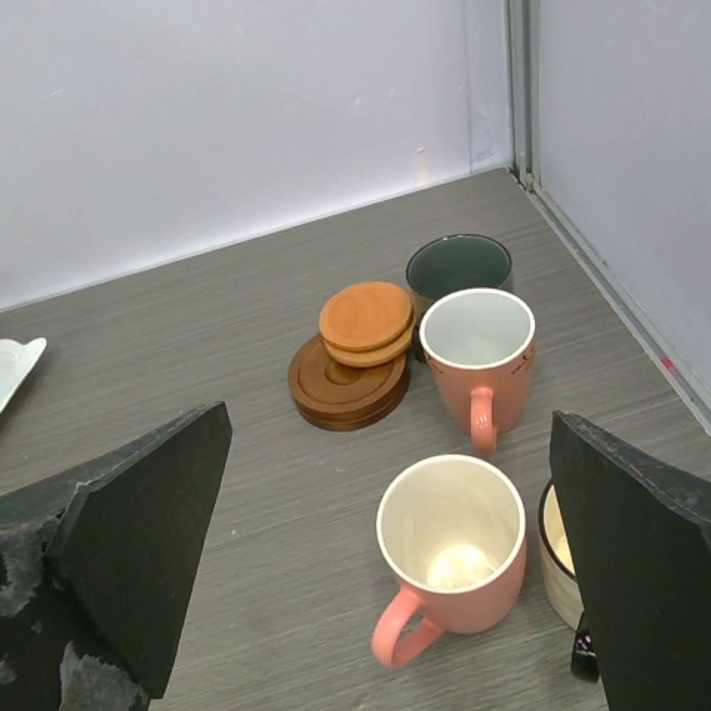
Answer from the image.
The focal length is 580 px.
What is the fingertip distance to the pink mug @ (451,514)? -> 242 mm.
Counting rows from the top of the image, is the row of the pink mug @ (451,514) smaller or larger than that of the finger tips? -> Larger.
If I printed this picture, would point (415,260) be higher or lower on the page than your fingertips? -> Higher.
